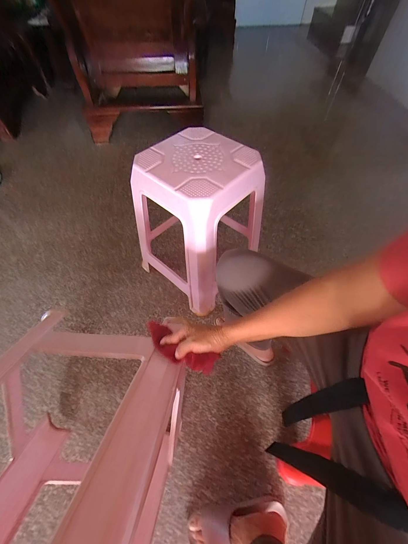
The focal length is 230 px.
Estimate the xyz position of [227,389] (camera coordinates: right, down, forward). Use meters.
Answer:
(0.076, 0.371, 0.720)

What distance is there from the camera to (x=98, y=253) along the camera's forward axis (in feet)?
3.310

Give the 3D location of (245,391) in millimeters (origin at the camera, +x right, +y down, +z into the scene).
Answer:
(132, 376, 717)

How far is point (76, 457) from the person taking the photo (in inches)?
24.73

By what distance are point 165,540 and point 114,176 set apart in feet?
4.783

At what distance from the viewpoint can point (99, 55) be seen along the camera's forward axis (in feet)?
4.030

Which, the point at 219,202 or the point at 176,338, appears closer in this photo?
the point at 176,338

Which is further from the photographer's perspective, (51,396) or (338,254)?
(338,254)

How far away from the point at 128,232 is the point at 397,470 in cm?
109.4

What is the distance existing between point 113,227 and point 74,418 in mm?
783

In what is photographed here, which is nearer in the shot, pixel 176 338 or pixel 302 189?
pixel 176 338

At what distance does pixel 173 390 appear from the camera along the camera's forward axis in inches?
16.76

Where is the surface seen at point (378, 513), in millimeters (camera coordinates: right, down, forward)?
(194, 268, 253)

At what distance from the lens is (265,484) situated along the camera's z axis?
0.597 meters

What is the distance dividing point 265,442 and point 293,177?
1252mm

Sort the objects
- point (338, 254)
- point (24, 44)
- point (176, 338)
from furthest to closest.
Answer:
point (24, 44) → point (338, 254) → point (176, 338)

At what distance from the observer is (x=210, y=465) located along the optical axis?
2.034ft

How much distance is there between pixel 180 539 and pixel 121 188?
136.3 centimetres

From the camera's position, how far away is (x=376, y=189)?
123.4cm

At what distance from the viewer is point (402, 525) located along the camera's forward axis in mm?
243

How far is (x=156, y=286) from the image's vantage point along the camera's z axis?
3.013ft

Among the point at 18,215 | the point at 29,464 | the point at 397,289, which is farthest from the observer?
the point at 18,215

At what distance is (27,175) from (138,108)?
763 mm
